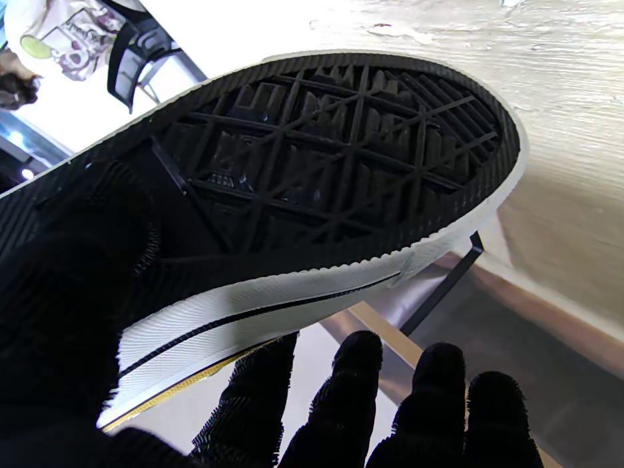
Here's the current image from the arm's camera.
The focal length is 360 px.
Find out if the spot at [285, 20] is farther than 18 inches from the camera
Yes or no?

No.

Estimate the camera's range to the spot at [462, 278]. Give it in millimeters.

About 514 millimeters.

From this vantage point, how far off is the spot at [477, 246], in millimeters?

About 468 millimeters from the camera.

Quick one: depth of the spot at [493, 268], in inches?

That's 18.8 inches.

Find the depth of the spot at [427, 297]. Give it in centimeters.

51.9 centimeters.

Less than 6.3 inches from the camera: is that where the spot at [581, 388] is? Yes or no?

No.

